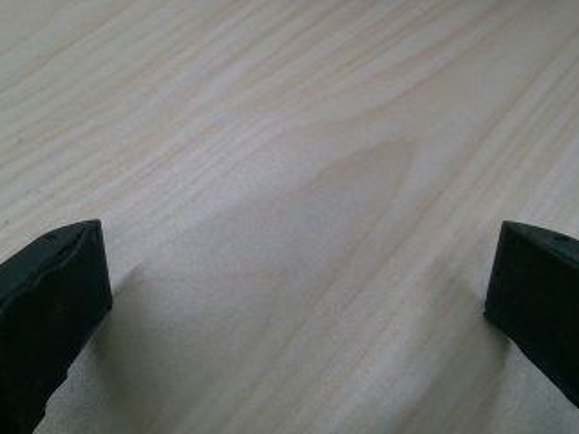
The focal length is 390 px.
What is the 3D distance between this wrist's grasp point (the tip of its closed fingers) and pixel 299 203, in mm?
13

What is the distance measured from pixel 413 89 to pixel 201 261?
8.7 cm

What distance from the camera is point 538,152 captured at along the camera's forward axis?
120 mm

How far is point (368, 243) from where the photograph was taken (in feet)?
0.34

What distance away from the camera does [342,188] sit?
11.1 centimetres

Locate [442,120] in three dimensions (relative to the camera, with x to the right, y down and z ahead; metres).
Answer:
(0.047, -0.030, 0.124)

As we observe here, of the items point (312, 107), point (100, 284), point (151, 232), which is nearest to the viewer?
point (100, 284)

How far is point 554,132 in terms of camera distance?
124mm

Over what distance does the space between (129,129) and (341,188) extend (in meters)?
0.07

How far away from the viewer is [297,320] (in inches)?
3.71

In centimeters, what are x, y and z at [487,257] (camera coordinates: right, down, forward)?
(5.1, 1.0, 10.4)

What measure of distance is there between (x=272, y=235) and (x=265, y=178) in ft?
0.06

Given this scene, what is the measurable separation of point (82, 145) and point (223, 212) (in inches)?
1.92

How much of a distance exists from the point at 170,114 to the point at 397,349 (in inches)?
3.62

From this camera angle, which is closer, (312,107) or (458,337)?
(458,337)

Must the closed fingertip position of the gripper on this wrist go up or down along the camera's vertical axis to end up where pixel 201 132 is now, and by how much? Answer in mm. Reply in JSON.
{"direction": "up", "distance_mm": 33}

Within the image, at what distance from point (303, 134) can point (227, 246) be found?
4.2 cm

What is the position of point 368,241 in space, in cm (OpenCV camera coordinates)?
(2.0, 0.6, 10.4)

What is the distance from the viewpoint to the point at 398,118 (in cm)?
12.3

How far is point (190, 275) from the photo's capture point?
0.10 metres

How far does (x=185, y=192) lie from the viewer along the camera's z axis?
0.354 ft

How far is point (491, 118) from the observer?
0.12m

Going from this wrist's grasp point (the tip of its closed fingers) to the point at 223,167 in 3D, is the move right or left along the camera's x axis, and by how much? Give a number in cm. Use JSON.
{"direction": "left", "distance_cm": 2.1}

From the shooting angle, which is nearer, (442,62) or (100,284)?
(100,284)

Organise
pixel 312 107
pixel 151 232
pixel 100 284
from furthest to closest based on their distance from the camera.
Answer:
1. pixel 312 107
2. pixel 151 232
3. pixel 100 284

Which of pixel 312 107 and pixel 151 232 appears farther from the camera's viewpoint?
pixel 312 107

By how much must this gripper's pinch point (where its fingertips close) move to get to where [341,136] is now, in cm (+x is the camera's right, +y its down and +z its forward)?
(1.3, -3.2, 0.5)
